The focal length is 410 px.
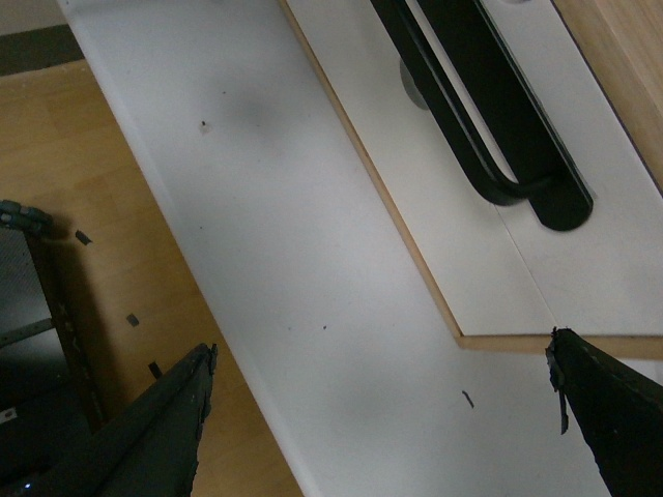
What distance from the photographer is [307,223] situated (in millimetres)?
322

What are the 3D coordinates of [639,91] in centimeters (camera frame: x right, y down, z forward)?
(10.4, -5.5, 13.8)

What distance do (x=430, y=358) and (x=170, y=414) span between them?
0.272 meters

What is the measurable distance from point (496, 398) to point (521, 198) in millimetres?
217

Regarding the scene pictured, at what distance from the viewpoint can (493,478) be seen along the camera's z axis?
31.5cm

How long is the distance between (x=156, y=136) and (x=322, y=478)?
27.6 cm

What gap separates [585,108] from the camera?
15.6 cm

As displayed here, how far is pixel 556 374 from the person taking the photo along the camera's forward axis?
4.02 inches

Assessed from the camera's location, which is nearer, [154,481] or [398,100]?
[154,481]

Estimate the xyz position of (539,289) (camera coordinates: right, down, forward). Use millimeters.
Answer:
(110, 19, 218)

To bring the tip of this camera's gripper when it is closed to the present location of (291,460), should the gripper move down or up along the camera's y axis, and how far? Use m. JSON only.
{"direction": "down", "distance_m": 0.120}

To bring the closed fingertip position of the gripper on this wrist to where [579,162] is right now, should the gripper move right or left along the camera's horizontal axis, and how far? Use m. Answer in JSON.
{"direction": "right", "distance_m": 0.093}

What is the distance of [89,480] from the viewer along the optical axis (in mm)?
61

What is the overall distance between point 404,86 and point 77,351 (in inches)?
34.28

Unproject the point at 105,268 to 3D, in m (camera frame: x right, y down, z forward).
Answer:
(-0.527, 0.035, 0.952)

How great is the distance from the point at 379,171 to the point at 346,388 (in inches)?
6.60

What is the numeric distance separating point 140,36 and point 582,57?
1.026 ft

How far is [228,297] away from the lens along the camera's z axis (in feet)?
0.970

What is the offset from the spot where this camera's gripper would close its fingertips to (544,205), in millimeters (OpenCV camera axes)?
(89, -44, 86)

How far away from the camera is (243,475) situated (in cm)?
92.9

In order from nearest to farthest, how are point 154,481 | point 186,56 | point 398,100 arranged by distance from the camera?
1. point 154,481
2. point 398,100
3. point 186,56

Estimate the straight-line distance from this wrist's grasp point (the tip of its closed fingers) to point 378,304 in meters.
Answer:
0.223

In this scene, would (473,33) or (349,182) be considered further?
(349,182)

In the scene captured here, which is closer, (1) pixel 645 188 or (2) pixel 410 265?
(1) pixel 645 188

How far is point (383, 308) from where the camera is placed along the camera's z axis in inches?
12.68

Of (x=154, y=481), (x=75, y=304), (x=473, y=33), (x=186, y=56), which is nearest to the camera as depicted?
(x=154, y=481)

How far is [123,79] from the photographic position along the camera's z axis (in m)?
0.311
